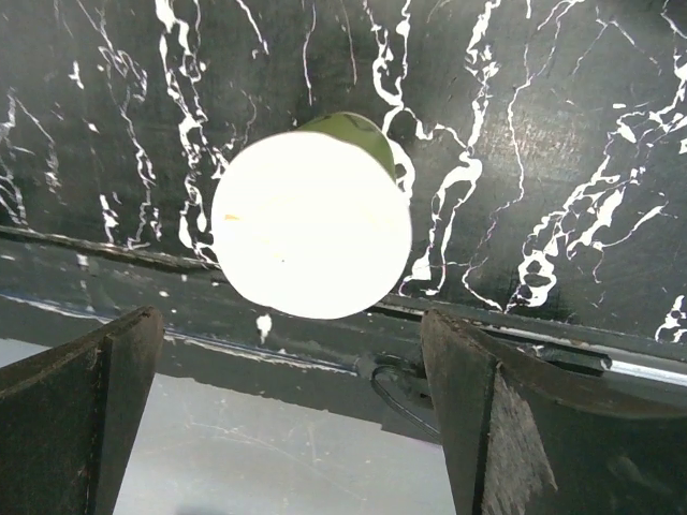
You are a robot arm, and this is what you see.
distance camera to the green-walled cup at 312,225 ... 7.6 inches
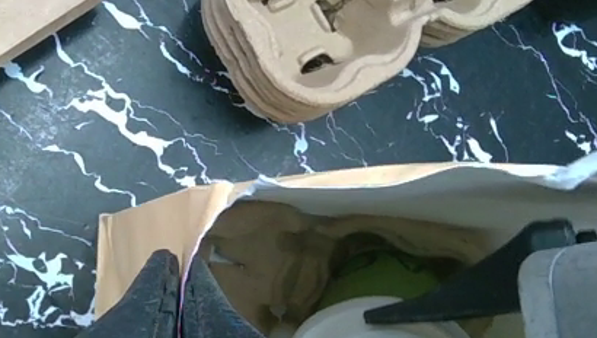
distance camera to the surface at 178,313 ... 4.1 inches
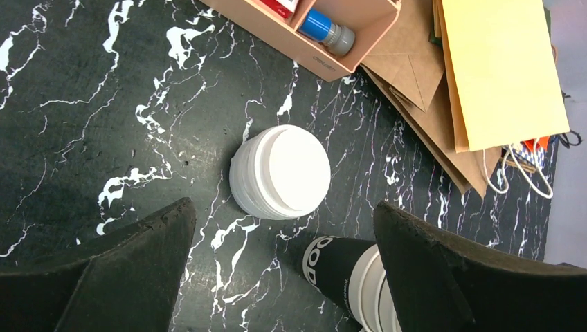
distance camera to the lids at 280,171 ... 10.4 inches
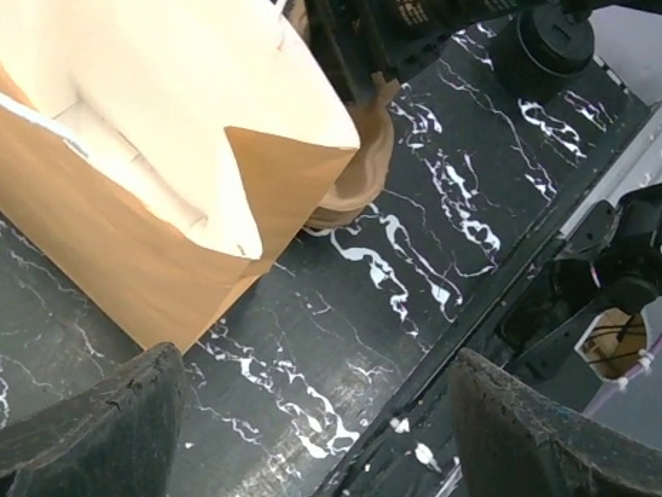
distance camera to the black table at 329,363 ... 19.9 inches
